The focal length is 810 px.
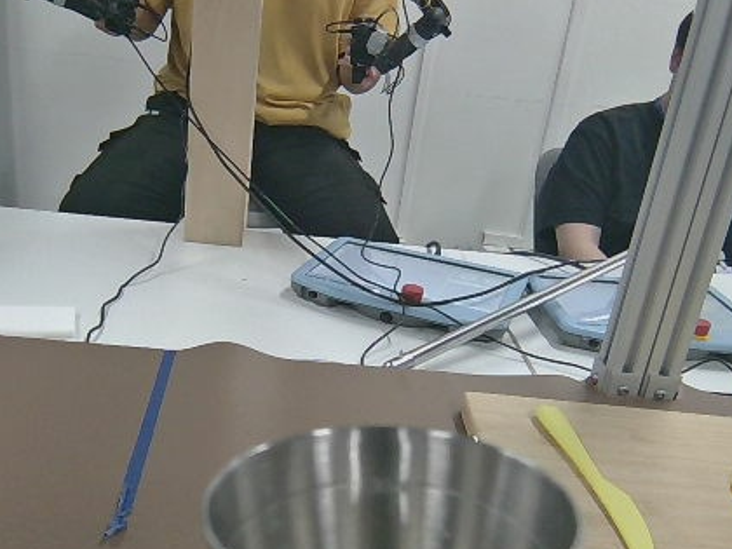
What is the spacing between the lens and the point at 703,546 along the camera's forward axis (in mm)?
491

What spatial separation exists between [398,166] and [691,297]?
1964mm

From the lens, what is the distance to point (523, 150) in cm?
262.0

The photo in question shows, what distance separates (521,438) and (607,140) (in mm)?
1302

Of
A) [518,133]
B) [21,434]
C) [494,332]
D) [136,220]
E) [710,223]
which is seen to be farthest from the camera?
[518,133]

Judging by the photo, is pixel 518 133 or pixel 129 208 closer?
pixel 129 208

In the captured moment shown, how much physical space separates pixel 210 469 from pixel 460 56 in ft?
7.092

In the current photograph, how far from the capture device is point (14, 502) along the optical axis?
1.515ft

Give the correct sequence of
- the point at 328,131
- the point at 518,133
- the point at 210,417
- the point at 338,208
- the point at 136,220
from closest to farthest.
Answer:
the point at 210,417 → the point at 136,220 → the point at 338,208 → the point at 328,131 → the point at 518,133

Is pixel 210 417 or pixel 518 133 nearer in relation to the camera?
pixel 210 417

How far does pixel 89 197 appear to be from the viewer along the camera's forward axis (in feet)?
4.577

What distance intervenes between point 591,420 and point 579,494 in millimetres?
110

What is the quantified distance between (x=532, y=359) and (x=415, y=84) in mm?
1648

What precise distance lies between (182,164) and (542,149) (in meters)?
1.459

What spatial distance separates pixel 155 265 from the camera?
3.758ft

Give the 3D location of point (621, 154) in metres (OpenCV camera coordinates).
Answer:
(0.528, -0.248, 1.747)

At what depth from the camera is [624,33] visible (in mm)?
2527

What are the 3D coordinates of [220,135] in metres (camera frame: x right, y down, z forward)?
(-0.219, -0.210, 1.223)

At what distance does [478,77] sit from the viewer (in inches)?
99.56

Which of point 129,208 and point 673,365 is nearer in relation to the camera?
point 673,365

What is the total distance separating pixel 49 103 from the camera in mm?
2373

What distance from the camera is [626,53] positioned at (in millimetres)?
2545

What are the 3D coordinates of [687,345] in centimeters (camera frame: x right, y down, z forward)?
(26.3, 5.9, 68.5)
